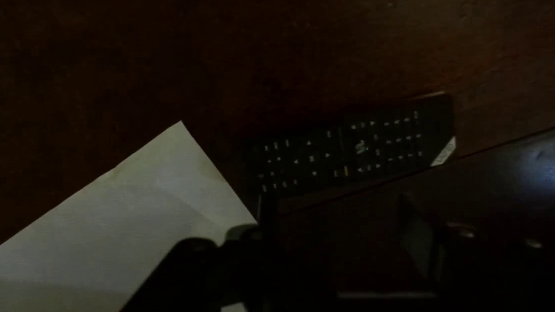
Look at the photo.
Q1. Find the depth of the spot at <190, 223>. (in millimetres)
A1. 325 millimetres

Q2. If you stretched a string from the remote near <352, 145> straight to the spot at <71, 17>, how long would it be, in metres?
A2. 0.226 metres

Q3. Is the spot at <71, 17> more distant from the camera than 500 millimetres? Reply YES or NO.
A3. NO

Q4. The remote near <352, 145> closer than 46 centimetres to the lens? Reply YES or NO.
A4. YES

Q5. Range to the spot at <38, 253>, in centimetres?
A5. 32.9 centimetres

